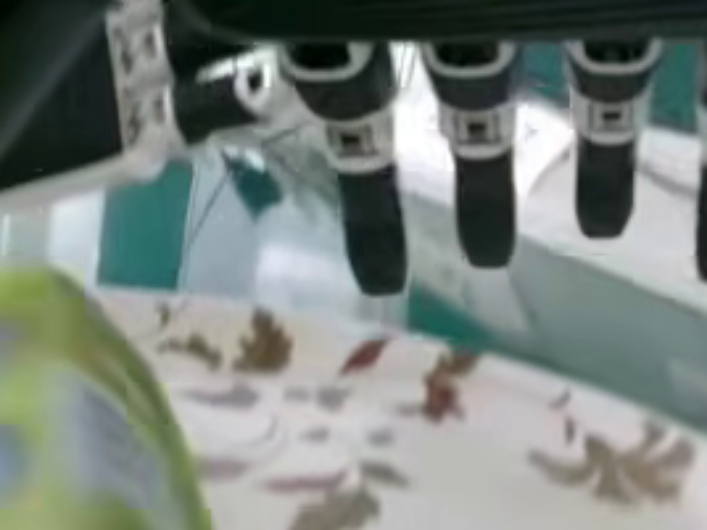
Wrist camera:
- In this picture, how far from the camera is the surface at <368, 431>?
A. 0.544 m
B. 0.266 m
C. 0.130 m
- B. 0.266 m
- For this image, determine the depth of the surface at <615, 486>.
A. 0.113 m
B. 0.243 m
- B. 0.243 m
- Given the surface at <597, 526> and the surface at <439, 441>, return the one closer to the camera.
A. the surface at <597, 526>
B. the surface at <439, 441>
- A. the surface at <597, 526>
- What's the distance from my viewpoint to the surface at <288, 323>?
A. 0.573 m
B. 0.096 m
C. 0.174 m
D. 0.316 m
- D. 0.316 m
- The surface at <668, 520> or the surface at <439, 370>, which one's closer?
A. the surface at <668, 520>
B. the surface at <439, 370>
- A. the surface at <668, 520>
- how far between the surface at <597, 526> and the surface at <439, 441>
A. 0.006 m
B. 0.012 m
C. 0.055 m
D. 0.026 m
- C. 0.055 m
